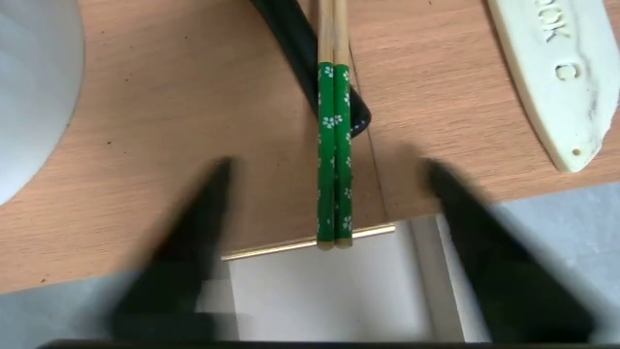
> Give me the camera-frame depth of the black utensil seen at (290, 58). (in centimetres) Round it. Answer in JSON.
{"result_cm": 14}
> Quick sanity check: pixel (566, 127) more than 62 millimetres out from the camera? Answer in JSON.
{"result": true}
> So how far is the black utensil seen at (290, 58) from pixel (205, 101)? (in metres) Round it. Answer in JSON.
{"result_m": 0.05}
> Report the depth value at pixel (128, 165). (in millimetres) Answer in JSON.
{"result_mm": 155}
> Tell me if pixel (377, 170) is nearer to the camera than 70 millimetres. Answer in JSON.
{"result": false}
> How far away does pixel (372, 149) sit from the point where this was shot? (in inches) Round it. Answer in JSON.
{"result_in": 6}
